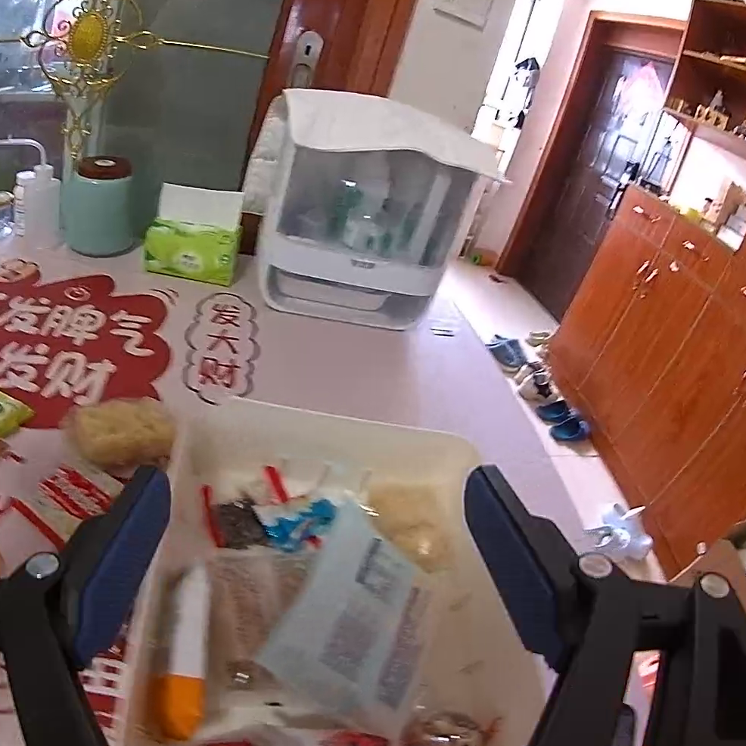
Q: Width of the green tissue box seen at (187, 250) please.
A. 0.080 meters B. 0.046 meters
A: A
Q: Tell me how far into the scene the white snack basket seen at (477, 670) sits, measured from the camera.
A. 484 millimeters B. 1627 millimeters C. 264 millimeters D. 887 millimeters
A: C
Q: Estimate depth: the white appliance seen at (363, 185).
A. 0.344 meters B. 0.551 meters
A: B
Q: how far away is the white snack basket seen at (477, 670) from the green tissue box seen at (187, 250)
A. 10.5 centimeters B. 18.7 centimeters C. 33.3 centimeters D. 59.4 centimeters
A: D
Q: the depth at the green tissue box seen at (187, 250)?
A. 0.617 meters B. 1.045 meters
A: A
